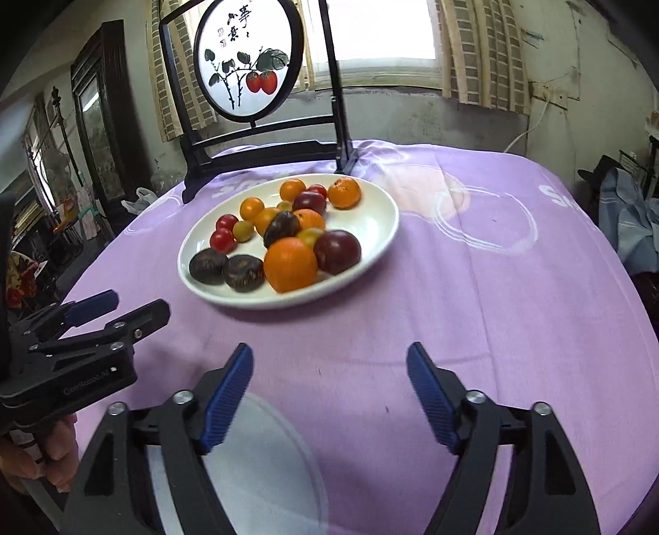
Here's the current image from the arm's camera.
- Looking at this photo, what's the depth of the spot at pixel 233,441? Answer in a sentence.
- The spot at pixel 233,441 is at a depth of 0.143 m.
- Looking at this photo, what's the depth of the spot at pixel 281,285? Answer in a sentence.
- The spot at pixel 281,285 is at a depth of 0.190 m.
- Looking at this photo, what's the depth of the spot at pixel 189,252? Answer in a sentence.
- The spot at pixel 189,252 is at a depth of 0.269 m.
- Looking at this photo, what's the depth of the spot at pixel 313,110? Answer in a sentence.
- The spot at pixel 313,110 is at a depth of 0.892 m.
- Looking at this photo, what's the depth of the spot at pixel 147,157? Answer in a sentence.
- The spot at pixel 147,157 is at a depth of 1.168 m.
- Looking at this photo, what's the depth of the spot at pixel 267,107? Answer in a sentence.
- The spot at pixel 267,107 is at a depth of 0.354 m.
